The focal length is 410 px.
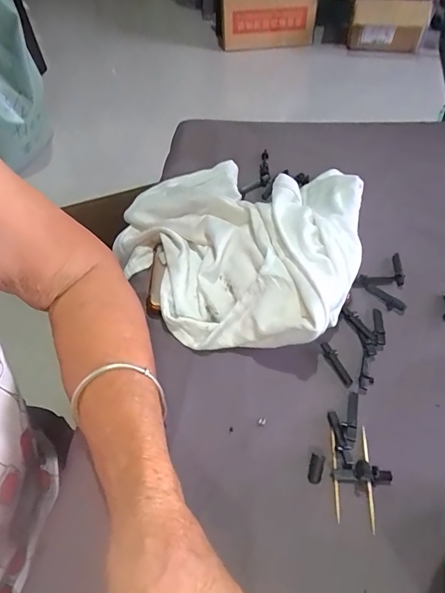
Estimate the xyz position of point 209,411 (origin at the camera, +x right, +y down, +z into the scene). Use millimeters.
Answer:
(-9, 81, 283)

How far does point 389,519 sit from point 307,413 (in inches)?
2.99

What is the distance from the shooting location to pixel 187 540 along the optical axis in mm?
187

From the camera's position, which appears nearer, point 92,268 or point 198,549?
point 198,549

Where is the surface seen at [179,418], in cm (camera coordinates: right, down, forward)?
(-3.0, 8.5, 28.1)

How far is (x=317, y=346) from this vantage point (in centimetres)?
30.9

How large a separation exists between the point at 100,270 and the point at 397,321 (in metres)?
0.234

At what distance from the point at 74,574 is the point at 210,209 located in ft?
0.916

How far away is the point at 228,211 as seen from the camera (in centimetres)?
35.1

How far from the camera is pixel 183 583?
174 mm

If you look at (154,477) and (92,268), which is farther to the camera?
(92,268)

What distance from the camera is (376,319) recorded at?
1.074 ft

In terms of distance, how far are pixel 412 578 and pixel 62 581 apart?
7.69 inches

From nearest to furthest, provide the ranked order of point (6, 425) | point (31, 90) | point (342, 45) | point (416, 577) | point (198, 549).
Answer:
point (198, 549), point (416, 577), point (6, 425), point (31, 90), point (342, 45)

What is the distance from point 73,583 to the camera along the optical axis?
0.233m

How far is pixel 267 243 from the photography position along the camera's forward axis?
317mm

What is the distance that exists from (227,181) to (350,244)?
0.163 m

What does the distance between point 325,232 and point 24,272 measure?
0.706 ft

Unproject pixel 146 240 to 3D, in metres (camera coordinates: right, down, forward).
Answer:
(-0.072, -0.054, 0.386)

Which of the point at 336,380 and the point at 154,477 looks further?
the point at 336,380

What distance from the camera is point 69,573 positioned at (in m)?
0.237

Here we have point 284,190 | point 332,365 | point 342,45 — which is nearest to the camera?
point 332,365

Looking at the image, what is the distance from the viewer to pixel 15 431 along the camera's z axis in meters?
0.271
